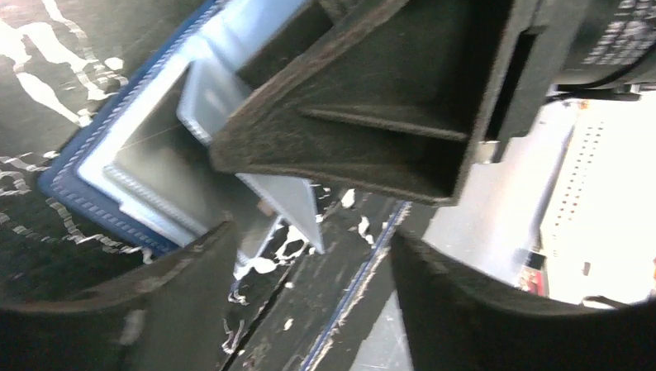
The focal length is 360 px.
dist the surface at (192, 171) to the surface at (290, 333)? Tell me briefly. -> Approximately 14.1 cm.
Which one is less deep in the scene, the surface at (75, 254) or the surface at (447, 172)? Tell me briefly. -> The surface at (447, 172) is in front.
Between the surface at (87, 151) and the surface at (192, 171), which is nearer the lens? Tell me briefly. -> The surface at (87, 151), by the look of it.
